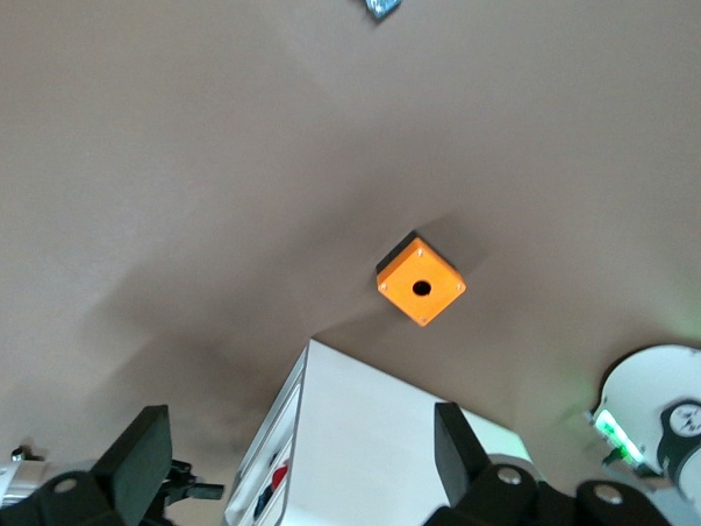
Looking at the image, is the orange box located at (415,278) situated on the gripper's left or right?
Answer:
That's right.
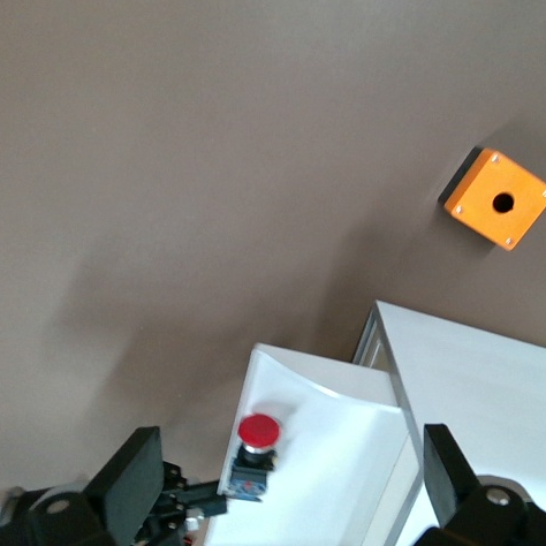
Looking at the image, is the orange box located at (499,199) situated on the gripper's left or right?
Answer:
That's right.
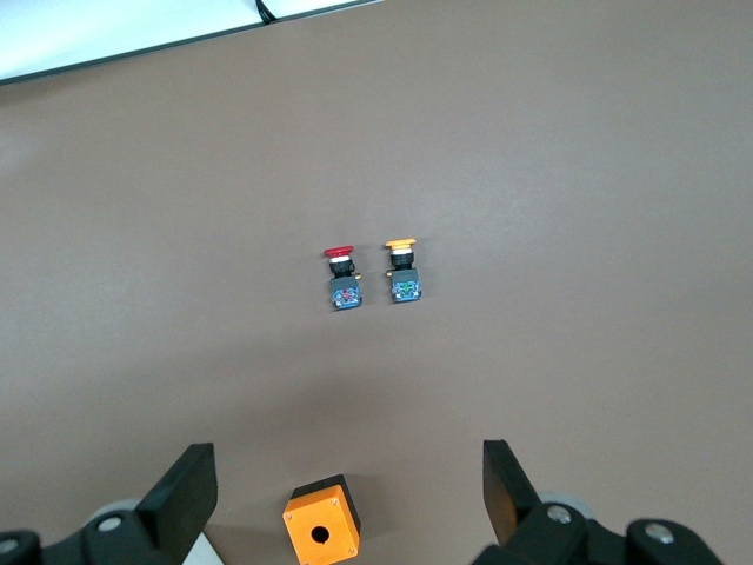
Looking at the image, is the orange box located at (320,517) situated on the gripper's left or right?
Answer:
That's left.
